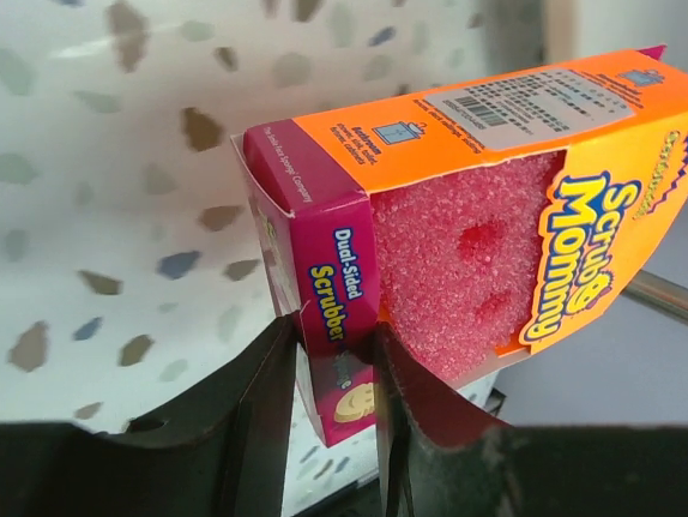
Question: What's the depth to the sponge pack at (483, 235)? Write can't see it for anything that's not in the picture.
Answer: 12.7 cm

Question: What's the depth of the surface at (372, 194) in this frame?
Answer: 10.4 cm

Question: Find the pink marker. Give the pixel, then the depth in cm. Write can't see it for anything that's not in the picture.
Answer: can't see it

